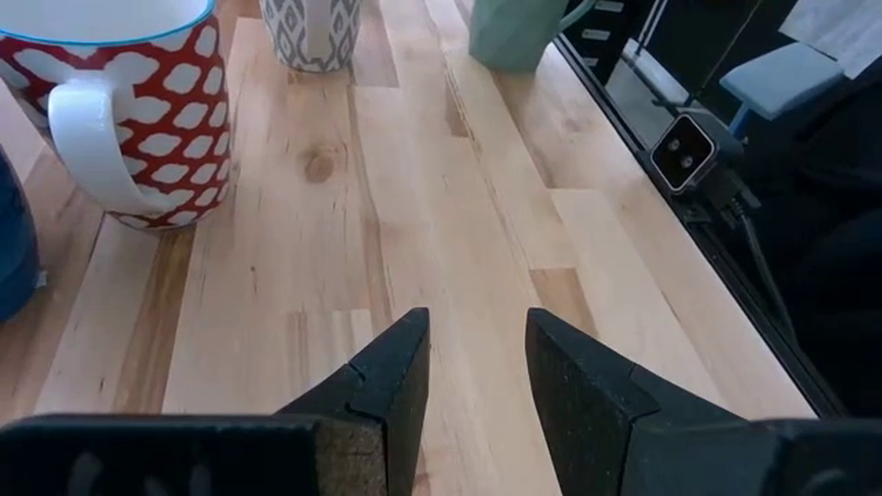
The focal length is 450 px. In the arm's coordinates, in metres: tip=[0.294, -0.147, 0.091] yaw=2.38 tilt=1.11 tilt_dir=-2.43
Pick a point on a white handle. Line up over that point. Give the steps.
White handle: pixel (80, 98)
Going straight down, the gripper lands at: (424, 465)
Offset right in the image ≈ -0.133 m
Offset up in the image ≈ 0.077 m
Image right, in the arm's axes = (cos(yaw), sin(yaw)) = (cos(2.38), sin(2.38)) = (-0.724, 0.690)
Image up, in the arm's axes = (-sin(yaw), cos(yaw)) = (-0.690, -0.724)
Move = offset right * image right + offset up * image up = -0.133 * (-0.724, 0.690) + 0.077 * (-0.690, -0.724) = (0.043, -0.148) m
Goal = tip + move = (0.294, -0.147) + (0.043, -0.148) = (0.337, -0.295) m
Length of the move = sqrt(0.043^2 + (-0.148)^2) = 0.154 m
Lined up to begin with (within 0.02 m)? 0.154 >= 0.02, so no
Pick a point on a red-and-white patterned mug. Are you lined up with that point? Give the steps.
Red-and-white patterned mug: pixel (112, 62)
Going straight down, the gripper lands at: (424, 465)
Offset right in the image ≈ -0.130 m
Offset up in the image ≈ 0.094 m
Image right, in the arm's axes = (cos(yaw), sin(yaw)) = (cos(2.38), sin(2.38)) = (-0.724, 0.690)
Image up, in the arm's axes = (-sin(yaw), cos(yaw)) = (-0.690, -0.724)
Move = offset right * image right + offset up * image up = -0.130 * (-0.724, 0.690) + 0.094 * (-0.690, -0.724) = (0.029, -0.158) m
Goal = tip + move = (0.294, -0.147) + (0.029, -0.158) = (0.323, -0.305) m
Length of the move = sqrt(0.029^2 + (-0.158)^2) = 0.161 m
Lined up (within 0.02 m)? 0.161 >= 0.02, so no
